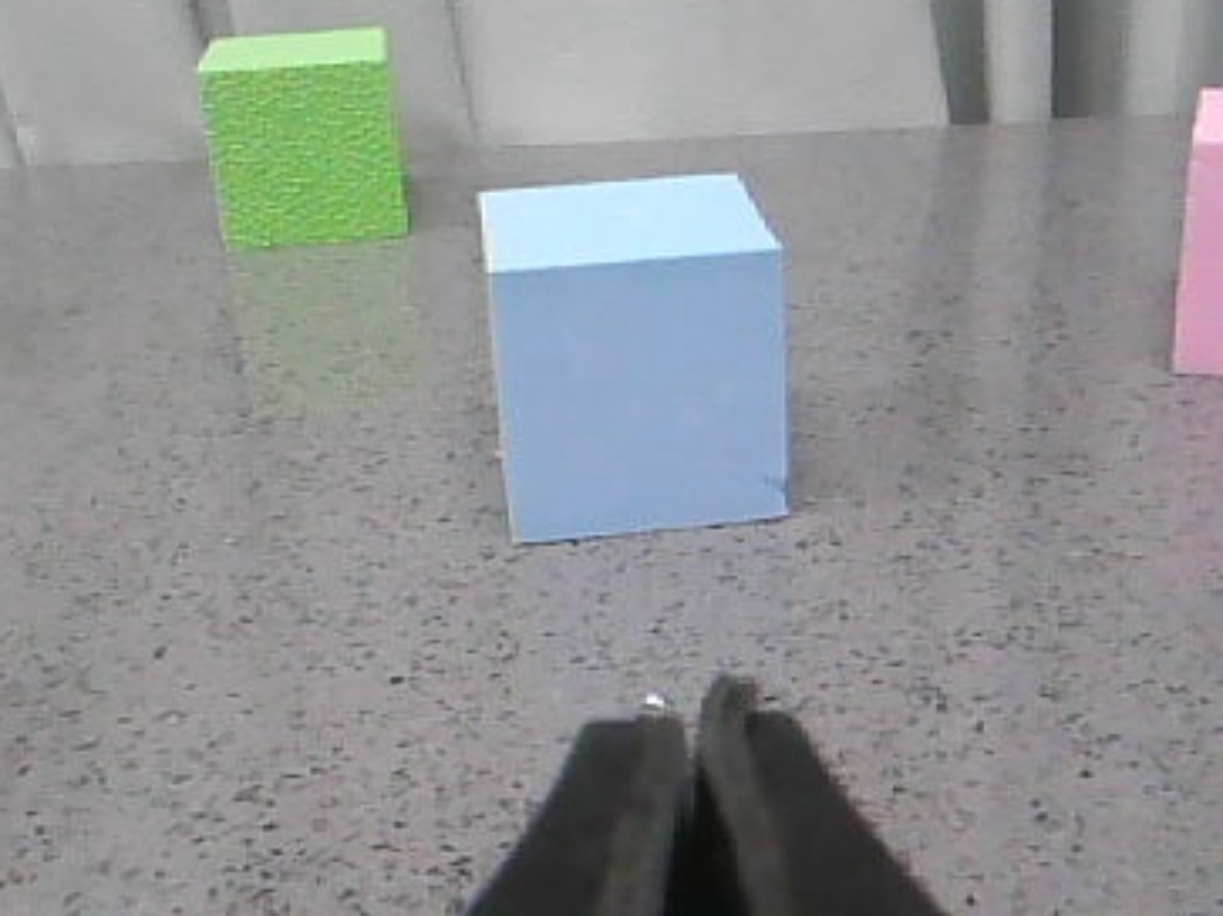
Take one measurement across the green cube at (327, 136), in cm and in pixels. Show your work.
Real size ~ 6.2 cm
Edges: (208, 148), (399, 129)
Size in the image = sqrt((399 - 208)**2 + (148 - 129)**2) = 192 px
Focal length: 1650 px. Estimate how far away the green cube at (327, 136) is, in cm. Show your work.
Distance from the camera = focal length * real size / size in the image = 1650 * 6.2 / 192 = 53.3 cm
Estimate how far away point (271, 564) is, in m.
0.344
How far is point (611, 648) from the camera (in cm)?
30.6
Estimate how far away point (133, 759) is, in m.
0.280
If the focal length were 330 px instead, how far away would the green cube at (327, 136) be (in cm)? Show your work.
Distance from the camera = focal length * real size / size in the image = 330 * 6.2 / 192 = 10.7 cm
